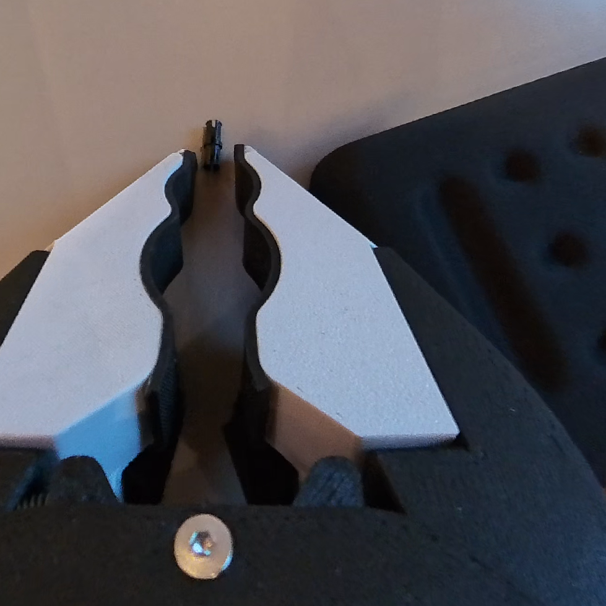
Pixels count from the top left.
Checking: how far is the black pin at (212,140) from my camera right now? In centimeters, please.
Around 14.4 cm
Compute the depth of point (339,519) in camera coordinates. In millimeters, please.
Around 59 mm
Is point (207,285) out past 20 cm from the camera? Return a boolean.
False
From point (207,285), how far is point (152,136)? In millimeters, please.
Around 51 mm
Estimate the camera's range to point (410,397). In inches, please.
Around 3.0 in
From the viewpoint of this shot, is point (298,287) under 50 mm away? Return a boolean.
False
